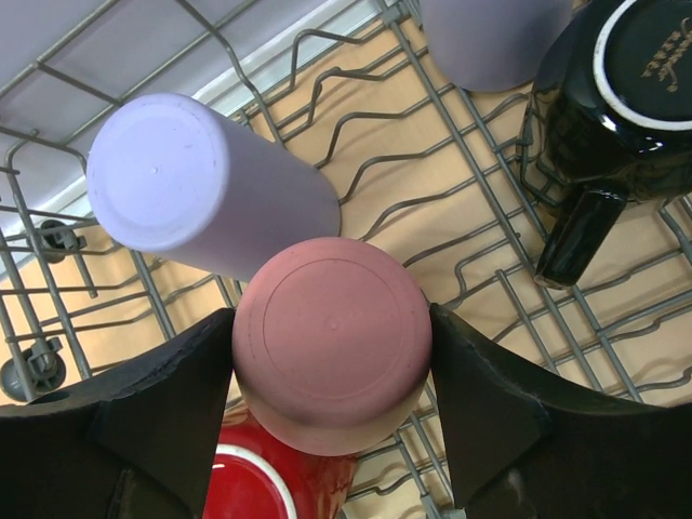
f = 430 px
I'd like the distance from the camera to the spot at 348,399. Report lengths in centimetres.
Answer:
Depth: 11.2 cm.
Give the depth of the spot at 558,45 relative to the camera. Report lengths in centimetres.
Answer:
Looks like 15.4 cm.
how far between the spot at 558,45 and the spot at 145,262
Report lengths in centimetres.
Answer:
The distance is about 29.3 cm.
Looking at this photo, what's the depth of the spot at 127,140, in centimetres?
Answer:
15.9 cm or so.
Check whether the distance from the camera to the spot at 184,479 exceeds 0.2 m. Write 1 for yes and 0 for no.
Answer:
0
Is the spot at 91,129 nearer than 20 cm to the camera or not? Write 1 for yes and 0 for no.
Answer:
0
